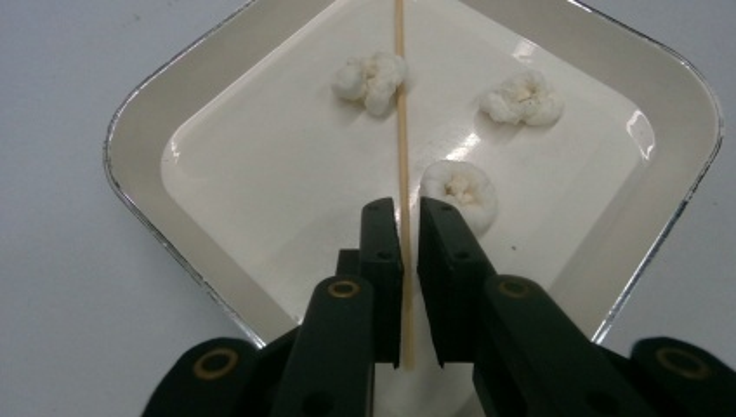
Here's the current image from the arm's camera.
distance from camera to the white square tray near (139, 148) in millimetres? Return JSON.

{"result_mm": 123}

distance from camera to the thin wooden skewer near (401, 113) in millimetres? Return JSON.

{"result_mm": 135}

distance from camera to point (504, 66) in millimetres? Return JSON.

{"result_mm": 142}

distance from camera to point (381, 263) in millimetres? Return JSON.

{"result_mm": 74}

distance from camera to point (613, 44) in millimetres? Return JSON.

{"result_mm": 129}

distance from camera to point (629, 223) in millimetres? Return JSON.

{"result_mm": 115}

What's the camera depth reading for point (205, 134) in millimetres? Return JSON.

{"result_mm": 135}

